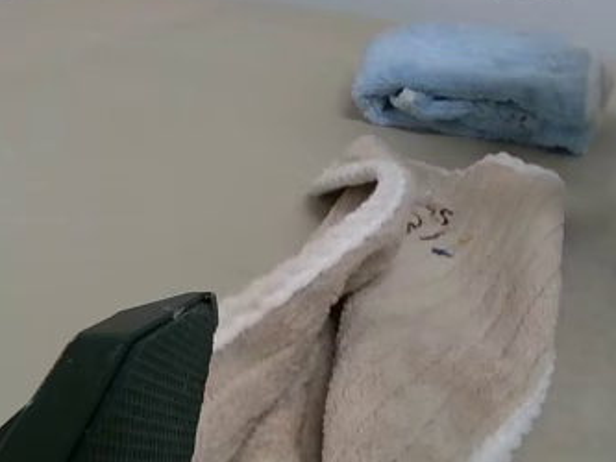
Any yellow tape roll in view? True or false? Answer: false
